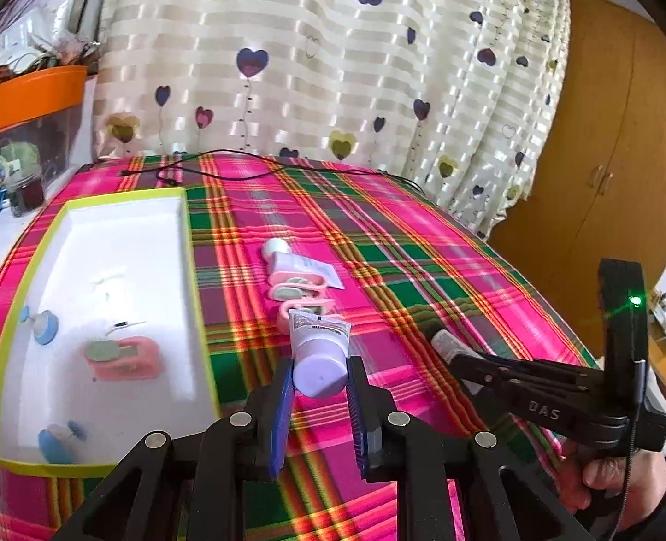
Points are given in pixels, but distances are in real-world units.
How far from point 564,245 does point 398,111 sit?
2.675 feet

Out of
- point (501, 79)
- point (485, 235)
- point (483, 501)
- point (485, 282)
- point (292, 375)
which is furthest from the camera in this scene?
point (485, 235)

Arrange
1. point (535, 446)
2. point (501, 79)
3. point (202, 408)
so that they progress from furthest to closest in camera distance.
point (501, 79), point (535, 446), point (202, 408)

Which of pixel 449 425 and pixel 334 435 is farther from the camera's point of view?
pixel 449 425

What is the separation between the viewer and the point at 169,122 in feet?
1.50

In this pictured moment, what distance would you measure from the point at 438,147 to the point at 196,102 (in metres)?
0.66

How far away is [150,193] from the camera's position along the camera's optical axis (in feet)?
0.86

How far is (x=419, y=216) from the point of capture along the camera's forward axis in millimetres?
501

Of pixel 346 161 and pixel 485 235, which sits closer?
pixel 346 161

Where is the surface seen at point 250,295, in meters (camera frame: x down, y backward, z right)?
(0.020, -0.227, -0.068)

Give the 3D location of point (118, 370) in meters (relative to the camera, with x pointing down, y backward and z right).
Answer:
(0.056, -0.123, -0.125)

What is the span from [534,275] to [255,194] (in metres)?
1.11

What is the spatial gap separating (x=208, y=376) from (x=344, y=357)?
0.07 m

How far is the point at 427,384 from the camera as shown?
0.653 feet

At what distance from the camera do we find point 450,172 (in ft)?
2.83

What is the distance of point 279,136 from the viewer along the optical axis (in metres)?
0.57

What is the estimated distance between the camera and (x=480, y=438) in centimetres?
6.3

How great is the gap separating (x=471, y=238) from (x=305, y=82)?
18.39 inches

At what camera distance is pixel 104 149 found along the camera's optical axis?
15.11 inches

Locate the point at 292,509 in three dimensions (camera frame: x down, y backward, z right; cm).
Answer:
(12.2, -10.7, -2.0)

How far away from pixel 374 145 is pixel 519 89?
606mm

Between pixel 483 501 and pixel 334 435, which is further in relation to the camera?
pixel 334 435

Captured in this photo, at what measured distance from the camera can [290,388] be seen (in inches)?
4.00
